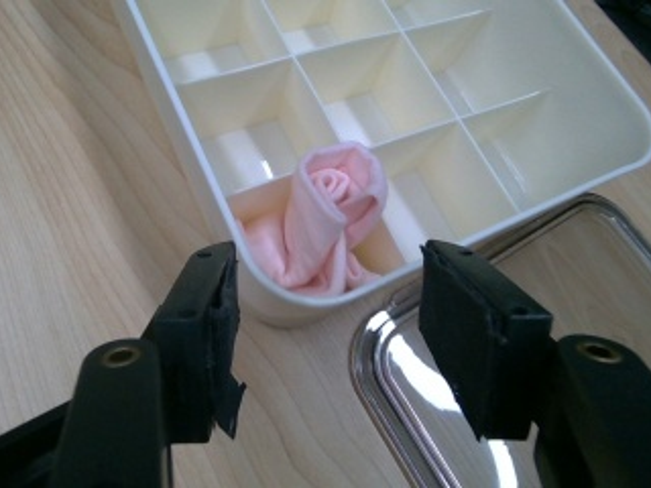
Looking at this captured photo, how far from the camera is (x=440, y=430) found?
0.213 meters

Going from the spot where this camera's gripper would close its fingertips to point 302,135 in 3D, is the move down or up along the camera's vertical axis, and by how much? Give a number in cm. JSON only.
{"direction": "up", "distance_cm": 6.4}

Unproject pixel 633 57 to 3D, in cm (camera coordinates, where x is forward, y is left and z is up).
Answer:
(34.4, -22.7, 13.8)

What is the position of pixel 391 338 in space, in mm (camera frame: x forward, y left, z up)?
(221, -32, -47)

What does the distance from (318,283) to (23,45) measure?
210 millimetres

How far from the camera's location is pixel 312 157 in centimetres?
18.1

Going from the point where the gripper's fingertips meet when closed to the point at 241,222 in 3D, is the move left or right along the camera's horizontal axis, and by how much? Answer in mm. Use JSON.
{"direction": "left", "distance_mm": 38}

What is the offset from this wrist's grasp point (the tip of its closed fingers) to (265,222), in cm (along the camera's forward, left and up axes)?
(8.5, 2.7, 1.6)

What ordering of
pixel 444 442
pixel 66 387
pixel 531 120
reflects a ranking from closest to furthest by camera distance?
1. pixel 66 387
2. pixel 444 442
3. pixel 531 120

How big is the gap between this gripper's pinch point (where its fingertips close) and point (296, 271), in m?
0.074

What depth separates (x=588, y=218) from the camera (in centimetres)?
28.1

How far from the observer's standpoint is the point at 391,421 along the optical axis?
0.686ft

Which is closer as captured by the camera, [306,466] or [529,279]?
[306,466]

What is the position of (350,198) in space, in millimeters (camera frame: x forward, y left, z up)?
(187, -10, 19)

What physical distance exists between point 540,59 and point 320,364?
0.194 meters

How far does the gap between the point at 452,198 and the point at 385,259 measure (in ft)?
0.188

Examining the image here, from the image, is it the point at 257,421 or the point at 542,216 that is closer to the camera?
the point at 257,421

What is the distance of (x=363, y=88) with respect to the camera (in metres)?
0.265

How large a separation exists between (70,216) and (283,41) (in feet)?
0.438

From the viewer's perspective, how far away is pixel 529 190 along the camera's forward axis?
0.888ft

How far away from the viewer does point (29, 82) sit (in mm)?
223

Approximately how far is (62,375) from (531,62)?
0.277m

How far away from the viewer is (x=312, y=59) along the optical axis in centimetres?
21.6

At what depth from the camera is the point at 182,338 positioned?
6.8 centimetres

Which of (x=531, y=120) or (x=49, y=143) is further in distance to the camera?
(x=531, y=120)

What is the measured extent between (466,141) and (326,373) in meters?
0.130

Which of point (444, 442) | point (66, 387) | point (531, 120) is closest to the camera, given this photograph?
point (66, 387)
